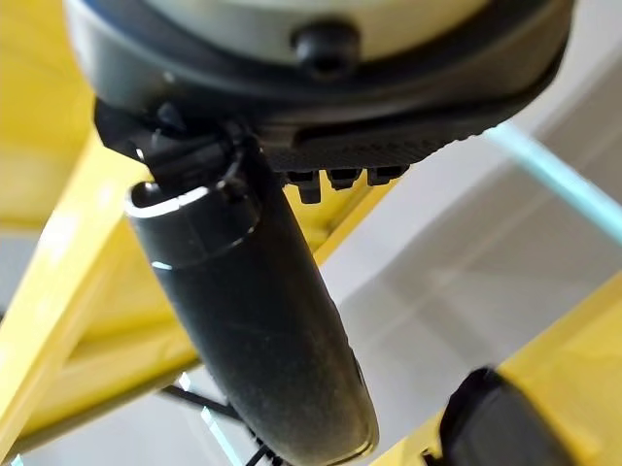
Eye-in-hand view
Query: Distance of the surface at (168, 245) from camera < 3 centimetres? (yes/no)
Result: no
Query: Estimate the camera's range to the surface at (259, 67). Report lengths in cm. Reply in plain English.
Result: About 4.8 centimetres from the camera.
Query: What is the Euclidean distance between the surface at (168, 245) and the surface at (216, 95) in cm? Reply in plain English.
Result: About 3.1 centimetres apart.
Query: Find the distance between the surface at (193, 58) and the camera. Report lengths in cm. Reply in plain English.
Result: The surface at (193, 58) sits about 4.6 centimetres away.
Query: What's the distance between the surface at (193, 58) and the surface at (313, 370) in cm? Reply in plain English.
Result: ~7.4 centimetres
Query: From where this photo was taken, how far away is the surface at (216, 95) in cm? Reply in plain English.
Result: The depth is 5.1 centimetres.
